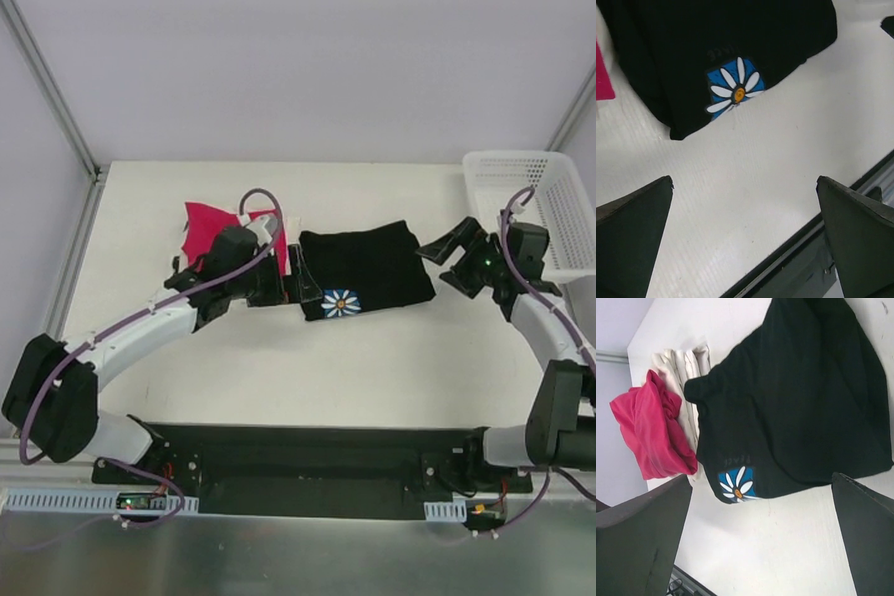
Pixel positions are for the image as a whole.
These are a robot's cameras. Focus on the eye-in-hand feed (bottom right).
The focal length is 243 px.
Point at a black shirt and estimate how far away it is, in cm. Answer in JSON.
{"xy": [795, 397], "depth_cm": 23.1}
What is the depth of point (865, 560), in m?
0.102
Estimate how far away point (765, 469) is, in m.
0.283
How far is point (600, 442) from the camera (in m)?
0.803
